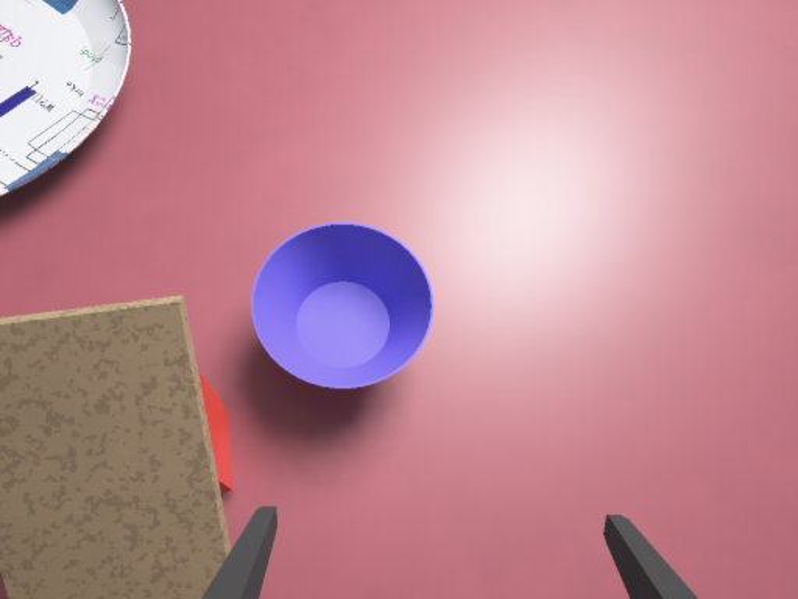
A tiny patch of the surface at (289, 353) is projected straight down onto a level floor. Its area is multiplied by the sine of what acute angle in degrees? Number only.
32

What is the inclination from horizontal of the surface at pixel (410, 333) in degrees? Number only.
59

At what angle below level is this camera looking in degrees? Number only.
65

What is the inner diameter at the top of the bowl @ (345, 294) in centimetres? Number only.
7.9

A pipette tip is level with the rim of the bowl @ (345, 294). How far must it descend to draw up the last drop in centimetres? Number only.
2.8

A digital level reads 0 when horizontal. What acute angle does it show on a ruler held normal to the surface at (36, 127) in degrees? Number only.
90

